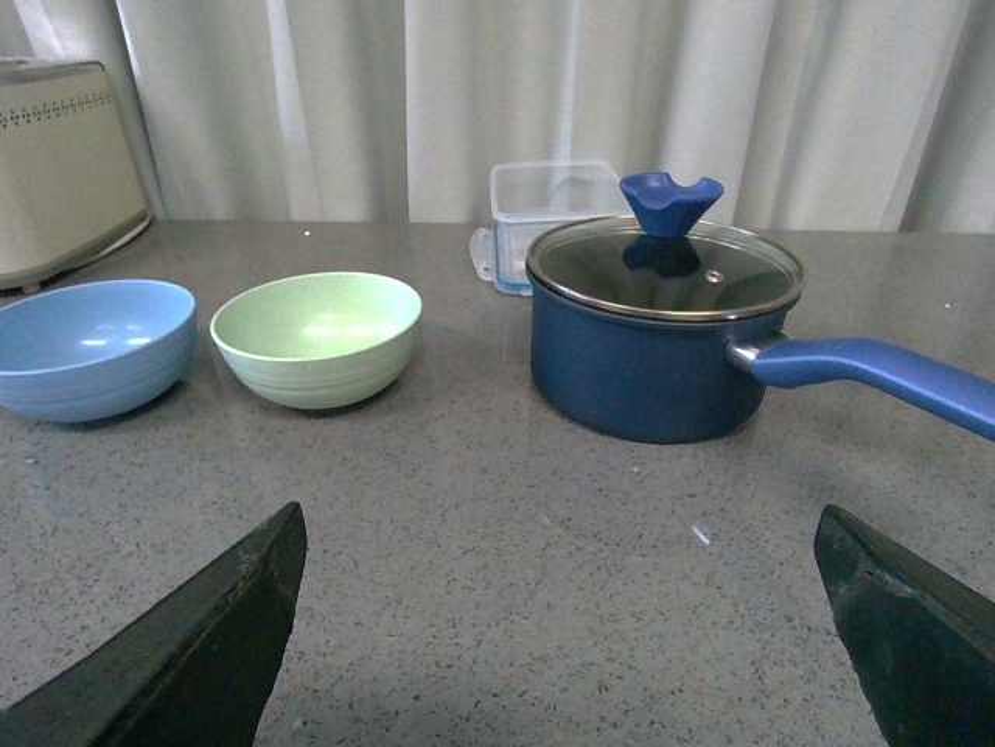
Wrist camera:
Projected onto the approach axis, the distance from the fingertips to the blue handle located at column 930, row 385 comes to 14cm.
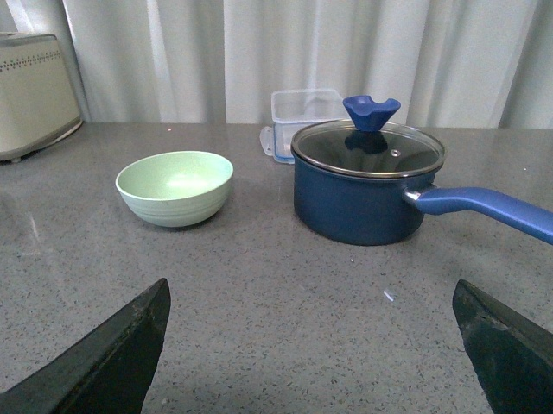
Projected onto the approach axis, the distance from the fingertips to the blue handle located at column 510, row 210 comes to 15cm.
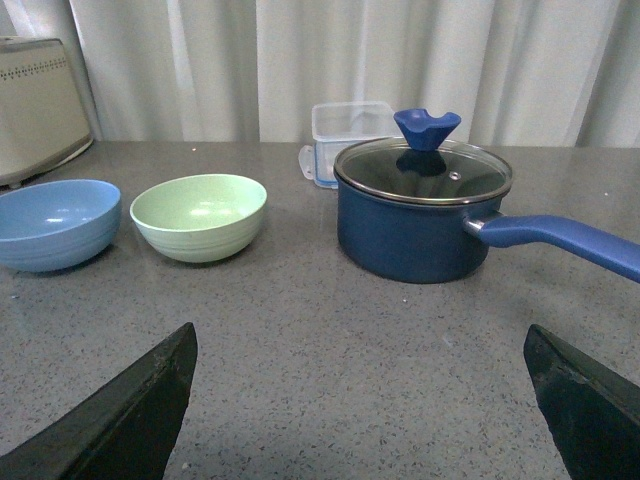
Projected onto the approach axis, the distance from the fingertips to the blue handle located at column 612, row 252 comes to 13cm.
